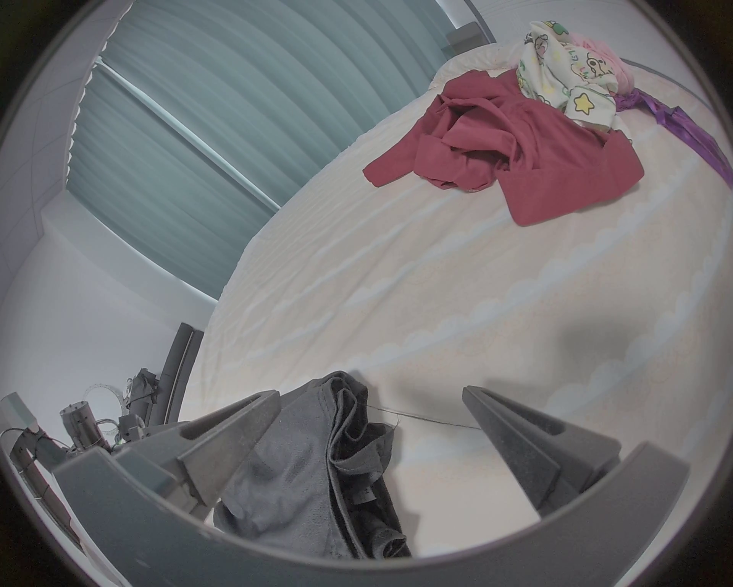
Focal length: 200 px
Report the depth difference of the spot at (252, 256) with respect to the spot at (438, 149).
Along the optical axis, the spot at (252, 256) is offset behind the spot at (438, 149) by 68 cm.
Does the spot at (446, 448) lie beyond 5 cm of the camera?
Yes.
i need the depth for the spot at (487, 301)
Measured from the camera, the spot at (487, 301) is 13 cm away.
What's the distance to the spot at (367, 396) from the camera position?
The depth at the spot at (367, 396) is 15 cm.
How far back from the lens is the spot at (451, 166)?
The depth of the spot at (451, 166) is 19 cm.
